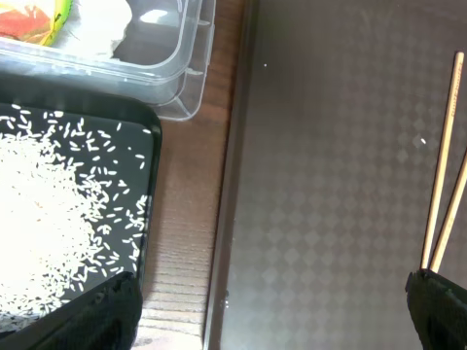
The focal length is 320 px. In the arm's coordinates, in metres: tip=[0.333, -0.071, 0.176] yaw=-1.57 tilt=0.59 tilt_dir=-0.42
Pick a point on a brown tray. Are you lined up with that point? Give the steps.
Brown tray: at (345, 61)
Where the gripper would land: (213, 230)
Error right in the image ≈ 0.124 m
Error up in the image ≈ 0.163 m
Image right, in the arm's axes = (cos(yaw), sin(yaw)) = (cos(-1.57), sin(-1.57)) = (0.001, -1.000)
Image up, in the arm's axes = (-sin(yaw), cos(yaw)) = (1.000, 0.001)
Move = error right · image right + error up · image up = 0.124 · (0.001, -1.000) + 0.163 · (1.000, 0.001) = (0.163, -0.124) m
New position = tip + move = (0.333, -0.071) + (0.163, -0.124) = (0.496, -0.195) m
Length of the move = √(0.163² + (-0.124)²) = 0.205 m
Lined up (within 0.02 m)? 0.205 ≥ 0.02, so no
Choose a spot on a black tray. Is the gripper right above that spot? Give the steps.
Black tray: at (104, 110)
Where the gripper would land: (213, 230)
Error right in the image ≈ -0.088 m
Error up in the image ≈ 0.095 m
Image right, in the arm's axes = (cos(yaw), sin(yaw)) = (cos(-1.57), sin(-1.57)) = (0.001, -1.000)
Image up, in the arm's axes = (-sin(yaw), cos(yaw)) = (1.000, 0.001)
Move = error right · image right + error up · image up = -0.088 · (0.001, -1.000) + 0.095 · (1.000, 0.001) = (0.095, 0.088) m
New position = tip + move = (0.333, -0.071) + (0.095, 0.088) = (0.428, 0.017) m
Length of the move = √(0.095² + 0.088²) = 0.129 m
Lined up (within 0.02 m)? 0.129 ≥ 0.02, so no
